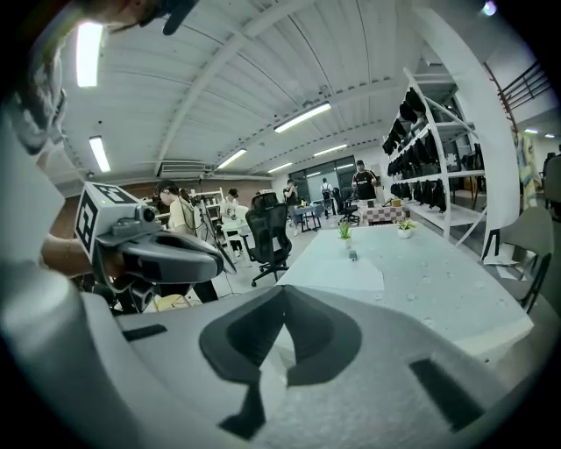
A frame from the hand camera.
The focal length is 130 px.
Input: Please tell me the depth of the spot at pixel [292, 230] as seen from the camera. Report lengths in metres. No need to be exact.
Output: The camera is 4.5 meters from the spot at pixel [292, 230].
Input: Could you tell me how far apart the paper at [345, 273] and the spot at pixel [294, 171] really are (metres)? No need to be exact.
Output: The distance is about 4.9 meters.
Input: Give me the range from the camera to the spot at pixel [280, 142]. Report lengths in metres. No need to be exact.
Output: Estimated at 3.8 meters.
Input: What's the depth of the paper at [345, 273] in this frame (metres)? No need to be exact.
Output: Estimated at 0.4 meters.
